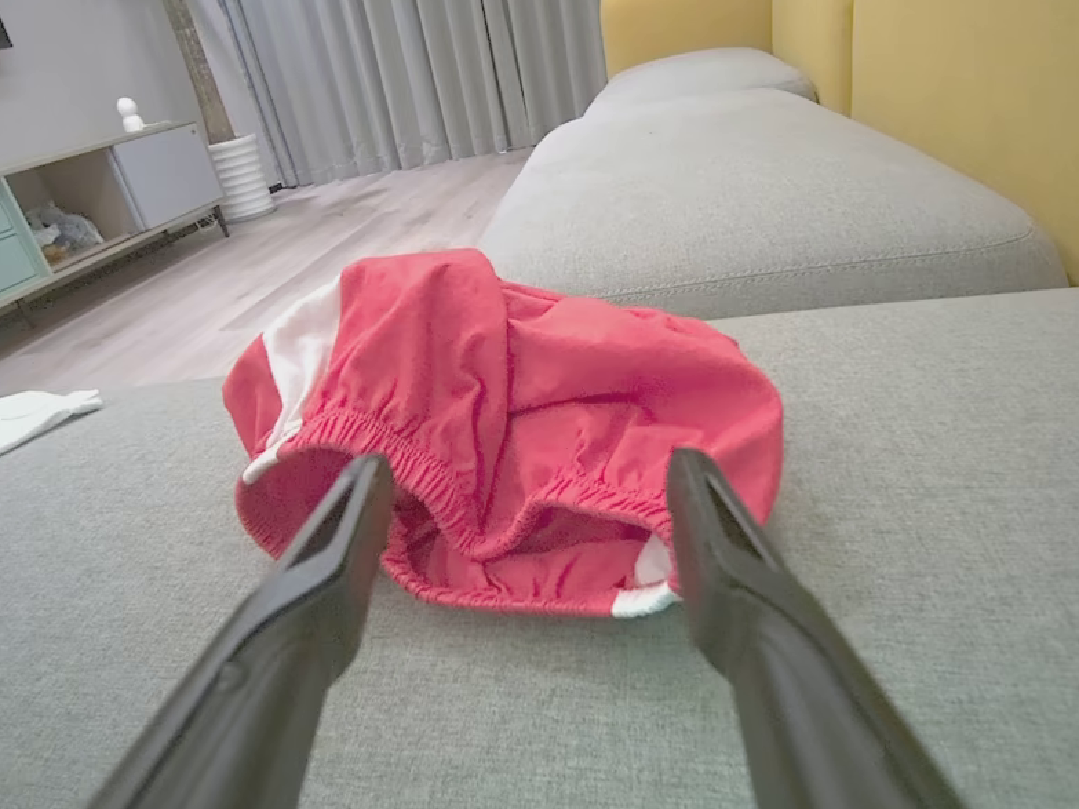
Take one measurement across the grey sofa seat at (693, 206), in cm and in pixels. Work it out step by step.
Real size: about 50.5 cm
Opposite edges: (490, 225), (974, 181)
Apparent size = sqrt((974 - 490)^2 + (225 - 181)^2) = 486 px
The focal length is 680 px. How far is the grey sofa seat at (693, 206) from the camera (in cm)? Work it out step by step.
Depth = focal length * real size / apparent size = 680 * 50.5 / 486 = 70.7 cm
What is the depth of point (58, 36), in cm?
258.3
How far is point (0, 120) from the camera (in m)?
2.36
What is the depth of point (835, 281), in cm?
56.5
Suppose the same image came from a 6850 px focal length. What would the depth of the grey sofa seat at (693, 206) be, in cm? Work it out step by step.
Depth = focal length * real size / apparent size = 6850 * 50.5 / 486 = 711.8 cm
